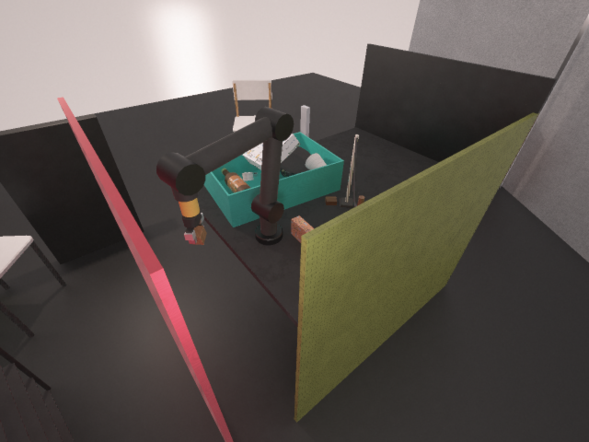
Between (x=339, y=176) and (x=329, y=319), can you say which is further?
(x=339, y=176)

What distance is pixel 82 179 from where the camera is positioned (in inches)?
79.93

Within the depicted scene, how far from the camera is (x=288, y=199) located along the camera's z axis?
1.385m

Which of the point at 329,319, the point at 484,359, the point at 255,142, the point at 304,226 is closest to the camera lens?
the point at 255,142

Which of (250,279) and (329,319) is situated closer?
(329,319)

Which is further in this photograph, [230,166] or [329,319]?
[230,166]

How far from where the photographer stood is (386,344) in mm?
1784

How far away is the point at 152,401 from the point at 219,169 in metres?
1.258

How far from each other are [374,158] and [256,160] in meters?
0.824

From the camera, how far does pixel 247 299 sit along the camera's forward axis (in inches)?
79.47

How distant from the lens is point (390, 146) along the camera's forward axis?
1953mm

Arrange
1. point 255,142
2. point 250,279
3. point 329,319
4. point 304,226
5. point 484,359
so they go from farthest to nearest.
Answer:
point 250,279 > point 484,359 > point 304,226 > point 329,319 > point 255,142

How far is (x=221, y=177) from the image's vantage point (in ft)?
5.191

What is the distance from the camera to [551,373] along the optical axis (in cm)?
166.7

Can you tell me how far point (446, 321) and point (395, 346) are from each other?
16.43 inches

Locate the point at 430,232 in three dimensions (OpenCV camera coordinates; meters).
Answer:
(0.570, 0.048, 1.234)

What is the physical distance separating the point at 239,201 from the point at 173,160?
486 mm

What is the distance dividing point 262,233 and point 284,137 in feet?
1.365

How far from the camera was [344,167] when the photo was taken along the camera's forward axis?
1.734 m

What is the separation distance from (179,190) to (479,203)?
147.1 centimetres

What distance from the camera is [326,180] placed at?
1.451 m

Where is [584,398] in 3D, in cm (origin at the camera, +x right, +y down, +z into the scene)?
(155.2, 94.7, 157.0)

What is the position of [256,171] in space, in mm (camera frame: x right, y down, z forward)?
(-217, -280, 1672)
